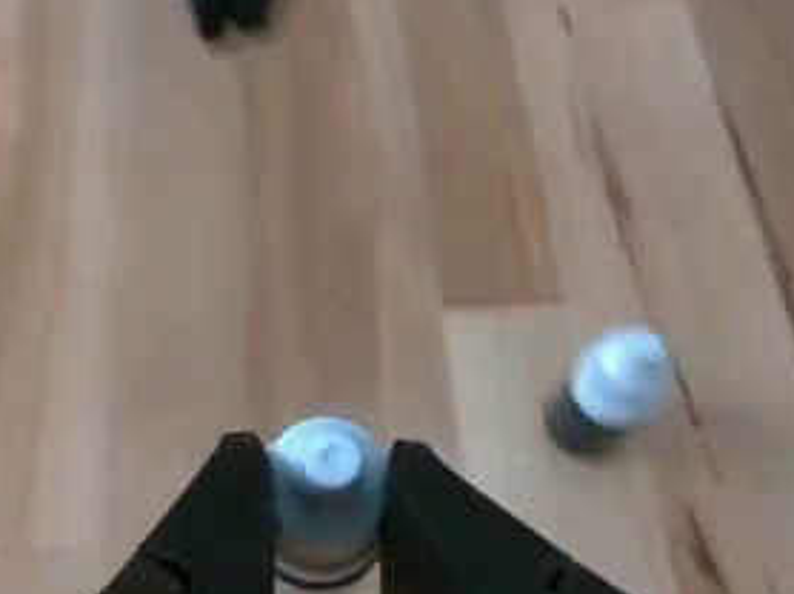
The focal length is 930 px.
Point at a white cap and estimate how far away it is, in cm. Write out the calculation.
Location: (624, 381)
Opposite edges: (572, 376), (672, 376)
Size in pixels = 672 − 572 = 100 px
Actual size ≈ 2.0 cm
Depth = focal length × actual size ÷ size in pixels = 930 × 2.0 ÷ 100 = 18.6 cm
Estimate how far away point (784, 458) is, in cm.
22.1
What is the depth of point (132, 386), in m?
0.236
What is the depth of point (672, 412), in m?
0.227
